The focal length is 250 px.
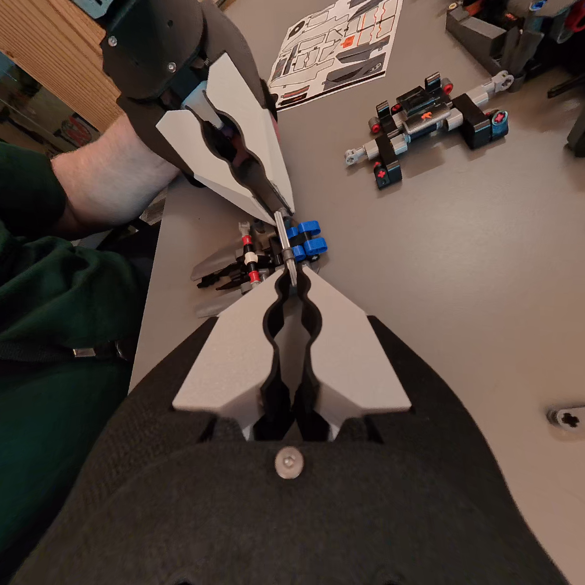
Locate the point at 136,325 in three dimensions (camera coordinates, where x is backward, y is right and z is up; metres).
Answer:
(-0.268, -0.170, -0.036)

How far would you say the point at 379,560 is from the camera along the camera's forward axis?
1.50 inches

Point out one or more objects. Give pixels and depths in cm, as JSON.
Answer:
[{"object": "blue connectors", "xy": [308, 242], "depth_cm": 16.7}, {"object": "sticker sheet", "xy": [335, 47], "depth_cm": 26.1}, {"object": "axle", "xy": [282, 230], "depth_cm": 15.9}, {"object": "orange sticker", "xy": [427, 116], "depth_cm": 14.9}, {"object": "grey connector", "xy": [566, 419], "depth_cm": 9.5}]

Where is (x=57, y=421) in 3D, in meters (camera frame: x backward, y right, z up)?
(-0.199, -0.191, -0.104)

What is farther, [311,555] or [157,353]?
[157,353]

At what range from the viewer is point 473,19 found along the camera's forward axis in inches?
6.87

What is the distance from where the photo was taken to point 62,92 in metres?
0.508

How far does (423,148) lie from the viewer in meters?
0.171

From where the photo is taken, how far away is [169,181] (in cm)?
32.0

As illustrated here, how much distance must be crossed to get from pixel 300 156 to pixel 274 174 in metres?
0.086

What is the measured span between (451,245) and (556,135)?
8.0 centimetres

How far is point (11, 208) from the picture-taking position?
10.86 inches

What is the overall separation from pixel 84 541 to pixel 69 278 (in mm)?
287

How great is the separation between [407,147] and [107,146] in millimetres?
316

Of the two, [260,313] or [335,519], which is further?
[260,313]

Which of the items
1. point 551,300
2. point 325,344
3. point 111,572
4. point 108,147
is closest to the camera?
point 111,572

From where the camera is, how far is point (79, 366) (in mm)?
219

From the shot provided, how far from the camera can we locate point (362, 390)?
0.068 meters
